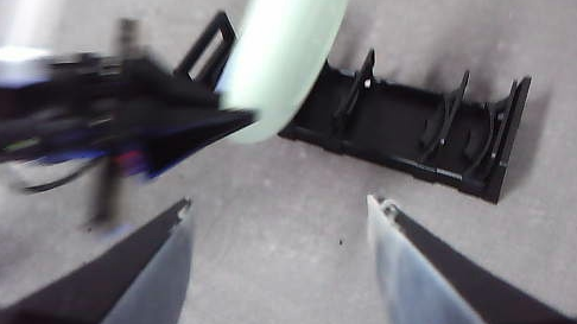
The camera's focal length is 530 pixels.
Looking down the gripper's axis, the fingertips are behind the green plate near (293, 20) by 0.28 m.
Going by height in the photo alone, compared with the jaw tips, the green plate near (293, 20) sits higher.
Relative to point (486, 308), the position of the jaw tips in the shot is higher.
